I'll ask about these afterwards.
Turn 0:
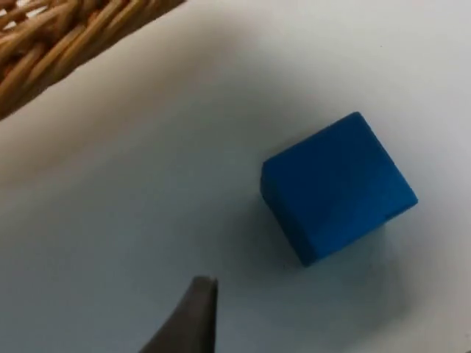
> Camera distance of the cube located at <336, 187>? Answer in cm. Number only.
18.7
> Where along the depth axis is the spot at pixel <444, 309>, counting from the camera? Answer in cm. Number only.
22.5
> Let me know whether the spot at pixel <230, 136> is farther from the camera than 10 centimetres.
yes
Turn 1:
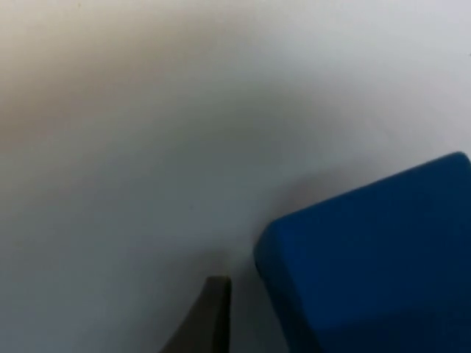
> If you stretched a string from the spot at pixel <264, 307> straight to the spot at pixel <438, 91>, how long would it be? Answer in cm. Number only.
10.2
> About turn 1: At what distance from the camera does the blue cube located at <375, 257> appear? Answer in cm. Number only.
9.2
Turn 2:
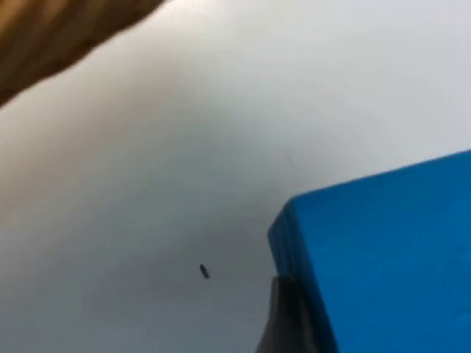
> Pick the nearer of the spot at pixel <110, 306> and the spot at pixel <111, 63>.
spot at pixel <110, 306>
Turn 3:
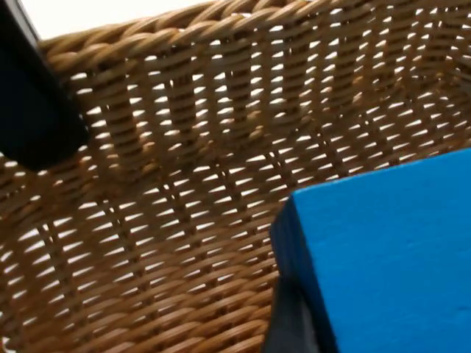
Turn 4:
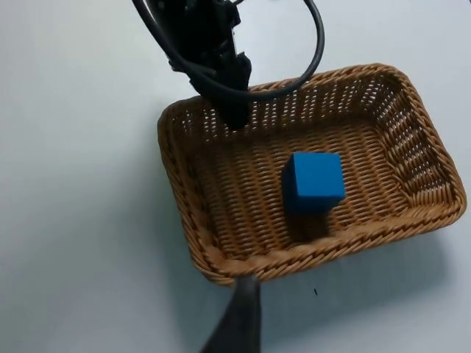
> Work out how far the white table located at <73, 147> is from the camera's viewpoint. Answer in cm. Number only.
48.4
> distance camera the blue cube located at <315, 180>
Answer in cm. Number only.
44.6
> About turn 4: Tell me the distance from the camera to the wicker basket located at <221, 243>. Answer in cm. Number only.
46.5
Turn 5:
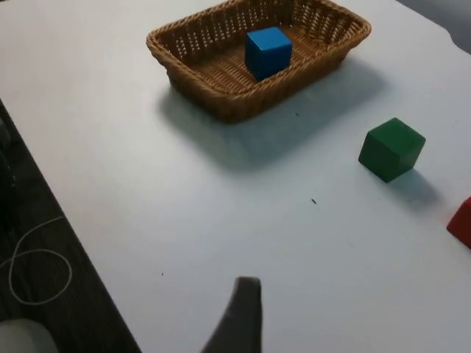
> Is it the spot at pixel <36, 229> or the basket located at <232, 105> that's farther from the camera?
spot at pixel <36, 229>
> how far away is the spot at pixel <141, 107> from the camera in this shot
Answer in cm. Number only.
62.5
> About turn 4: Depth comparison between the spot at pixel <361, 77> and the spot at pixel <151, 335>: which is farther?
spot at pixel <361, 77>
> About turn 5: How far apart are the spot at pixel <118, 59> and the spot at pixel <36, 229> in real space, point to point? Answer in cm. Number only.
90.9
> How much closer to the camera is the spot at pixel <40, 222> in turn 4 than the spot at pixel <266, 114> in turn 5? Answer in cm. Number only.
17.6
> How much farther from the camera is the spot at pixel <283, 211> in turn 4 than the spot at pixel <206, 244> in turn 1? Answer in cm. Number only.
34.3
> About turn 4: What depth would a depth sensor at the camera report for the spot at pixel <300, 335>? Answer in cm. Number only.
45.2
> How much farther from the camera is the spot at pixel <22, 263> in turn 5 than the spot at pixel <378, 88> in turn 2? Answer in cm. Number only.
109.1
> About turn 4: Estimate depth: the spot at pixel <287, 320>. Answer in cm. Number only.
45.5
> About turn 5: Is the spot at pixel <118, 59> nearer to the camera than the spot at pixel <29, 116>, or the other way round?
spot at pixel <29, 116>
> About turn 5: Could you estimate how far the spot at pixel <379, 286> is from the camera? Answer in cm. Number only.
45.7
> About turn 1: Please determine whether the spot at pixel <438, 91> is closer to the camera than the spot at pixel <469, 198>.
no
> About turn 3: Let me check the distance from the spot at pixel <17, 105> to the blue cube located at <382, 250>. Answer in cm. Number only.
11.1
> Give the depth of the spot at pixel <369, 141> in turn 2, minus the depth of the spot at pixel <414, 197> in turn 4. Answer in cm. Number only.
-27.3
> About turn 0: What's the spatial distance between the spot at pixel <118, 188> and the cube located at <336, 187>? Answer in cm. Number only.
12.1
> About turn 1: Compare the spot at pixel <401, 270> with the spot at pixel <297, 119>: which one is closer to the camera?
spot at pixel <401, 270>
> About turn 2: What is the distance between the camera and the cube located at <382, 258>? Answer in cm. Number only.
9.9
